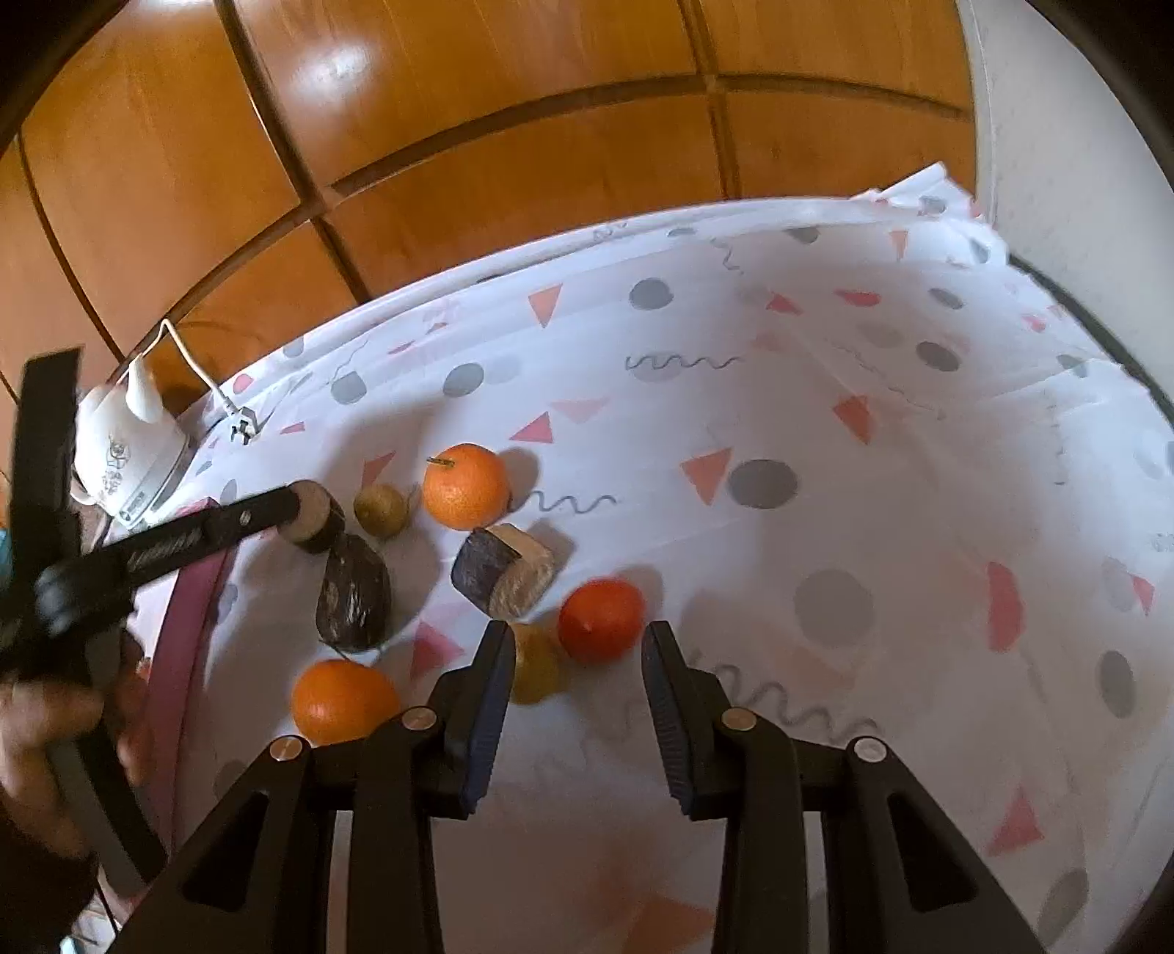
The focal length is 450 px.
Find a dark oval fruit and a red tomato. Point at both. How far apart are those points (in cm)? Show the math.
Dark oval fruit: pixel (354, 593), depth ≈ 16.0 cm
Red tomato: pixel (602, 621), depth ≈ 13.7 cm
Difference across the image ≈ 9.5 cm
Depth difference = 16.0 − 13.7 = 2.3 cm
Straight-line distance = √(difference across the image² + depth difference²) = √(9.5² + 2.3²) = 9.8 cm
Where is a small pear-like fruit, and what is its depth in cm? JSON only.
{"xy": [380, 507], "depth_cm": 20.5}
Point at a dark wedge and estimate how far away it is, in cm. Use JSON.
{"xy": [503, 571], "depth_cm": 14.9}
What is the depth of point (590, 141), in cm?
30.6
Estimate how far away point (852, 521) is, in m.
0.156
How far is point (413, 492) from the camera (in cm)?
23.4
